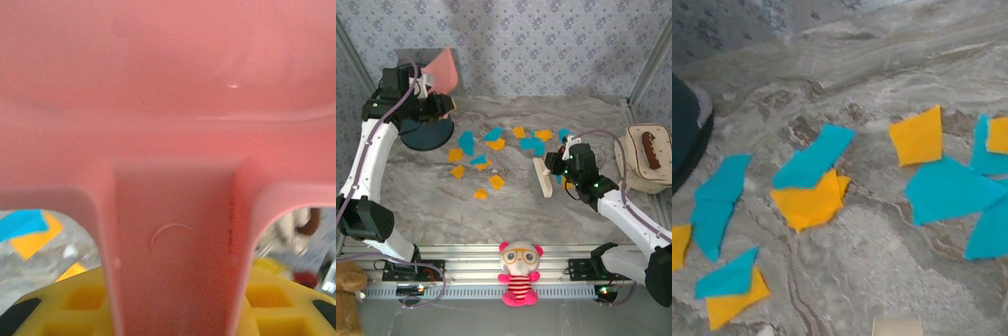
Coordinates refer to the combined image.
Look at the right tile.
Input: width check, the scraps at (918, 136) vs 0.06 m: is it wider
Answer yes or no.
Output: No
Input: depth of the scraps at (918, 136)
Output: 37.5 cm.
